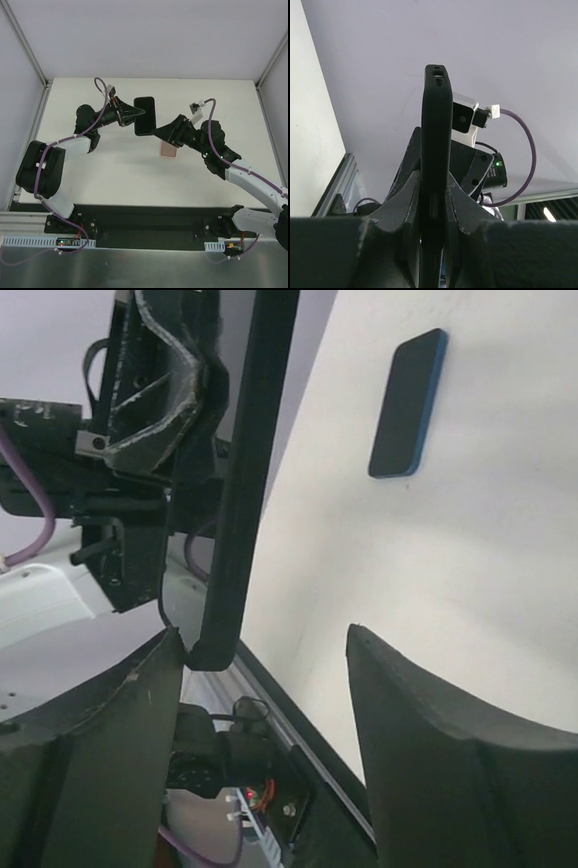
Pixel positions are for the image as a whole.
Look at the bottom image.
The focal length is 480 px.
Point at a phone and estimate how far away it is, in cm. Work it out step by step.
Position in the image: (409, 404)
Endpoints: (391, 476), (424, 335)
Size in the image = √((424 - 391)² + (476 - 335)²) = 145 px
Physical size ≈ 14.5 cm
Distance from the camera = focal length × physical size / size in the image = 480 × 14.5 / 145 = 48.0 cm
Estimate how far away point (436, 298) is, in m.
0.484
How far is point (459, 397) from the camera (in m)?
0.432
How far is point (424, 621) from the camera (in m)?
0.417
